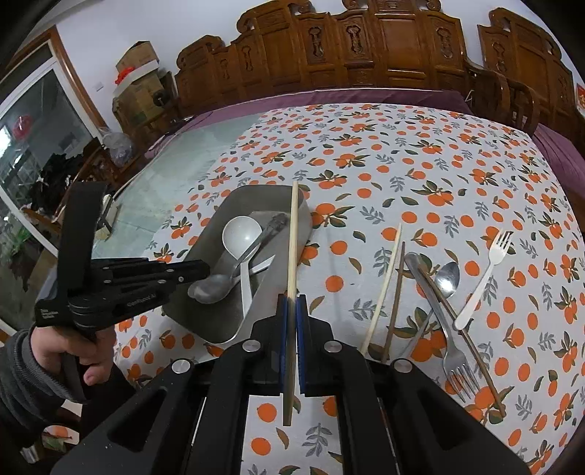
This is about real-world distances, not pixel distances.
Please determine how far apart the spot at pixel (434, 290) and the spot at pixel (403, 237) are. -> 8.1 cm
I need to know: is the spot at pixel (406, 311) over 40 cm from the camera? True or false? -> false
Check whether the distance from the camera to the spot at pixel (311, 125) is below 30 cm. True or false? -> false
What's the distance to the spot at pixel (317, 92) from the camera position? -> 99.1 cm
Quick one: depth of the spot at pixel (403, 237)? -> 25.3 cm
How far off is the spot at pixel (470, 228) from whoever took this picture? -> 22.7 cm
